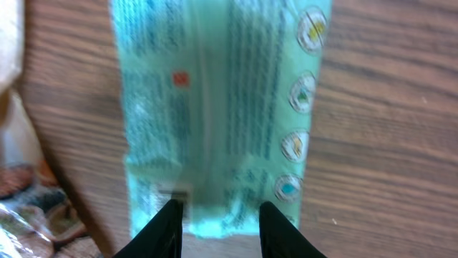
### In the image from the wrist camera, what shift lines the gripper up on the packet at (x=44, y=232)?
8.5 cm left and 1.7 cm down

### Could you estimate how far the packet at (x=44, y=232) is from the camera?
10.6 cm

